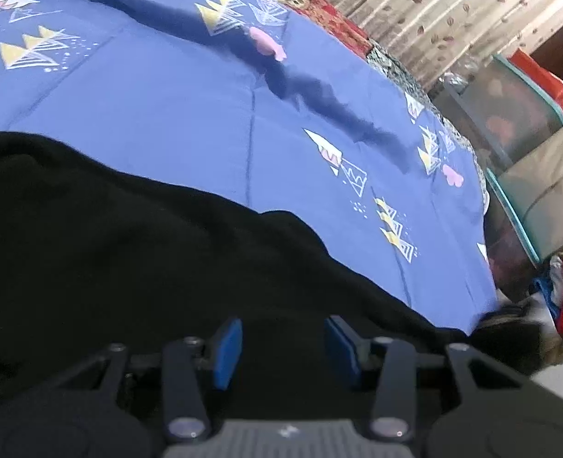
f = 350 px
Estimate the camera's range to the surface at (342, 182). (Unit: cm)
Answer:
Roughly 54.5 cm
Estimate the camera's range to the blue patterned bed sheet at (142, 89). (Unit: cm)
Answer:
Roughly 37.2 cm
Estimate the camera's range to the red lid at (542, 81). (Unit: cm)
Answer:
Roughly 97.8 cm
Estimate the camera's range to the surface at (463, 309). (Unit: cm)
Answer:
Roughly 56.9 cm
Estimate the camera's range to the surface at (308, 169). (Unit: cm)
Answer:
Roughly 49.9 cm
